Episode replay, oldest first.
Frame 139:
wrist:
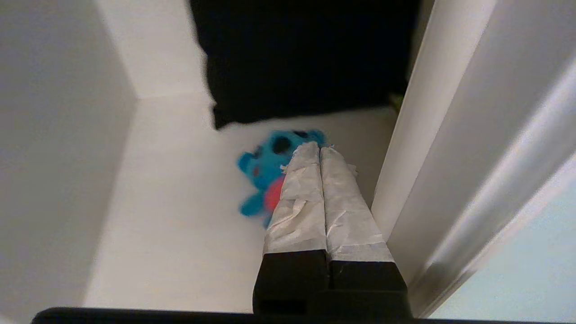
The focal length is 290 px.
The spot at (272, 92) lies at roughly 43.8 centimeters from the camera.
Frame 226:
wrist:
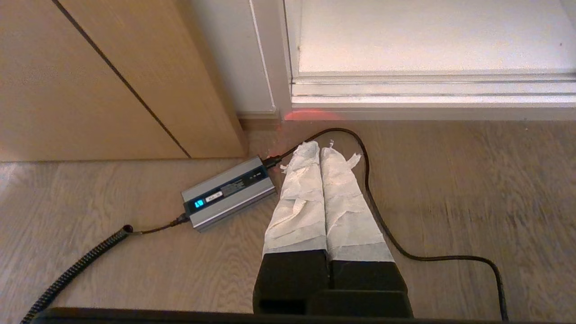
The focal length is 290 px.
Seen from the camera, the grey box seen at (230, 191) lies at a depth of 70.2 centimeters.
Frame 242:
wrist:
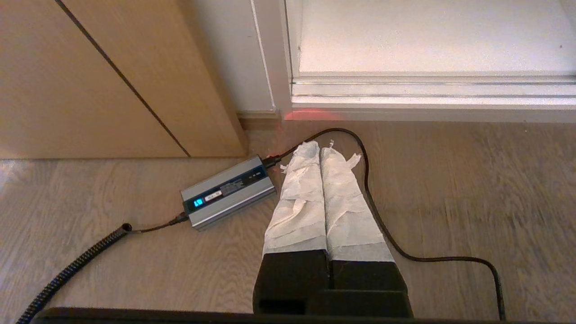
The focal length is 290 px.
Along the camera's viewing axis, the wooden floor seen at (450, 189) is 71.6 centimeters out.
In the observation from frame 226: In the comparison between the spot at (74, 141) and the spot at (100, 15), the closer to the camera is the spot at (100, 15).
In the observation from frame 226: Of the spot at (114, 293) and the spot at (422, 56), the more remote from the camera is the spot at (422, 56).
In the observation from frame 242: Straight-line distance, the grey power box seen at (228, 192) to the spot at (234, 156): 11.6 centimeters.
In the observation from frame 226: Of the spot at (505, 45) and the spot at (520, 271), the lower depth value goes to the spot at (520, 271).
